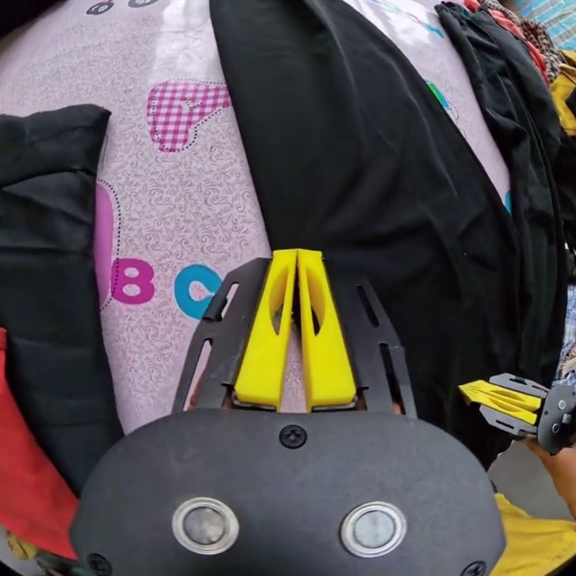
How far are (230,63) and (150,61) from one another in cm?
9.2

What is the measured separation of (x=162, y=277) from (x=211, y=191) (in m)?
0.082

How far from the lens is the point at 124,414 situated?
0.175m

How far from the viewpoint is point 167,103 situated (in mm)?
162

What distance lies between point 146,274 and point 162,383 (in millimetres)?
94

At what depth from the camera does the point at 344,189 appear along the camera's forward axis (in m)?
0.182

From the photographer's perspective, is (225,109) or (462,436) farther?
(462,436)

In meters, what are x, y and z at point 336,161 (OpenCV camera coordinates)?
(0.042, -0.107, 0.181)

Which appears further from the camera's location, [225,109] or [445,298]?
[445,298]

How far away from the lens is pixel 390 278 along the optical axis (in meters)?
0.198

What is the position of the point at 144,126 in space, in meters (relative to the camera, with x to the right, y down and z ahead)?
(-0.132, -0.143, 0.159)

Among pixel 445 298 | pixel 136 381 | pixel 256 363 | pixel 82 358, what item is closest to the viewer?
pixel 256 363

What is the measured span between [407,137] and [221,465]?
11.21 inches

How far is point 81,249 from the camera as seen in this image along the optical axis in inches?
5.46

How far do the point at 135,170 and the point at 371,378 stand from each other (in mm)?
223

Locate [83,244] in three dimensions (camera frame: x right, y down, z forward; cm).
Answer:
(-15.7, -2.8, 13.9)

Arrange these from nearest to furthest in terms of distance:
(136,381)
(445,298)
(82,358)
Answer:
(82,358)
(136,381)
(445,298)

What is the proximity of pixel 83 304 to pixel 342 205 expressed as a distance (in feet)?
0.727

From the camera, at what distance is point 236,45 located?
0.528ft

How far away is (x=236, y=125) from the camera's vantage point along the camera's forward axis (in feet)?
0.582

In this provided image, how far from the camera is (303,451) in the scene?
0.049m

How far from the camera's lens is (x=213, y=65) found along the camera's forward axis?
0.166m

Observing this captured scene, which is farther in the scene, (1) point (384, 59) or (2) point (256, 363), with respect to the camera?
(1) point (384, 59)
